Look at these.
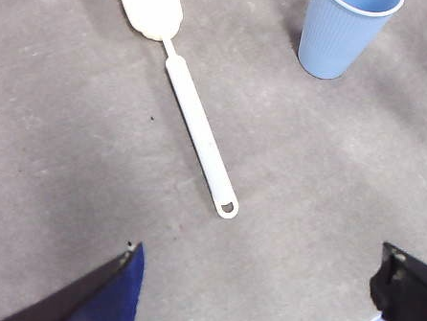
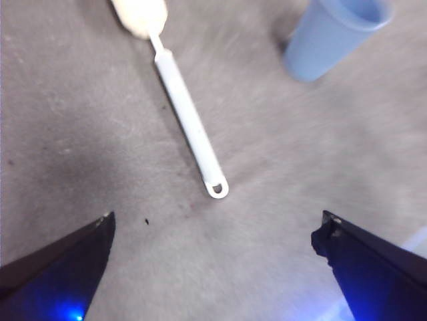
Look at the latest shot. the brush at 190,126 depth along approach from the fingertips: 0.181 m.
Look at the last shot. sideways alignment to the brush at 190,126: Left 0.027 m.
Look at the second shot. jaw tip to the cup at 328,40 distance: 0.273 m.
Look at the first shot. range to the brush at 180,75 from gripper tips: 0.310 m.
